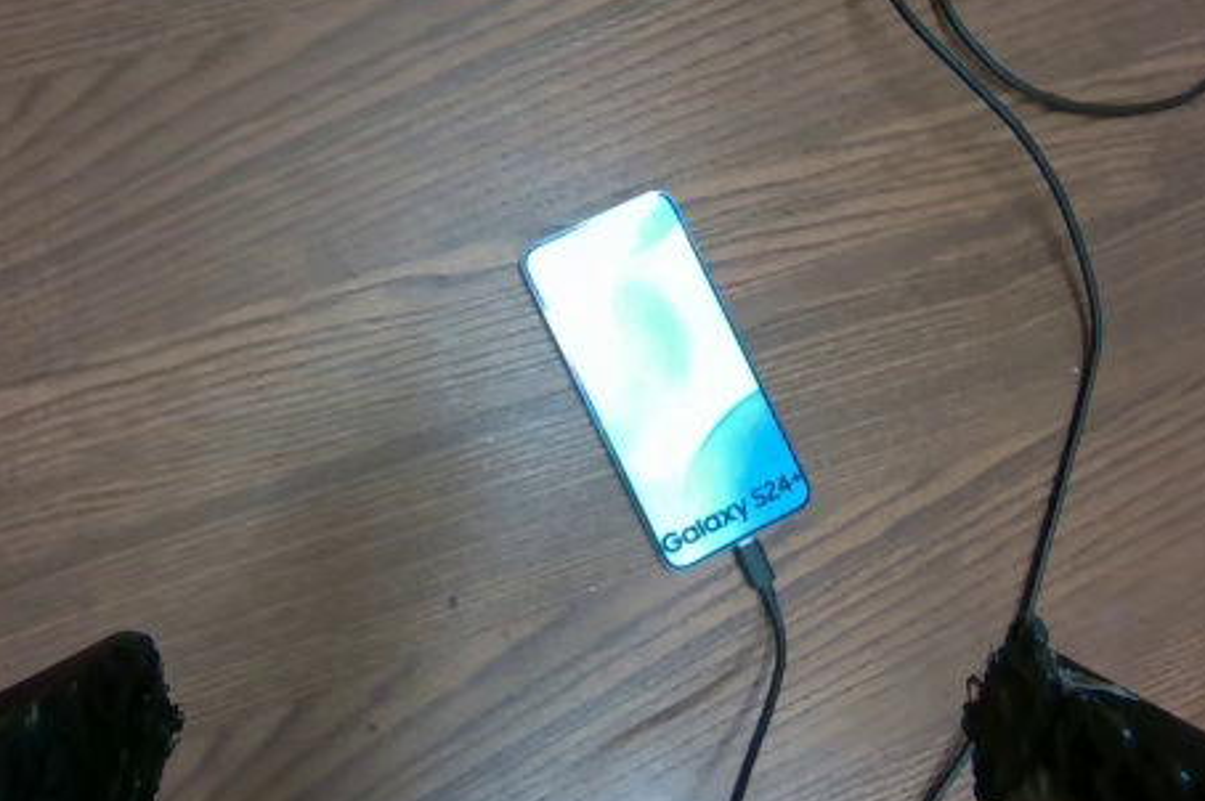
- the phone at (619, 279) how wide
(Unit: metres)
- 0.073 metres or so.
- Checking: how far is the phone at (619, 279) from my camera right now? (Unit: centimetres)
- 38.4 centimetres, roughly.
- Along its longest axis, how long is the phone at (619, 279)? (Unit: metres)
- Estimated 0.158 metres.
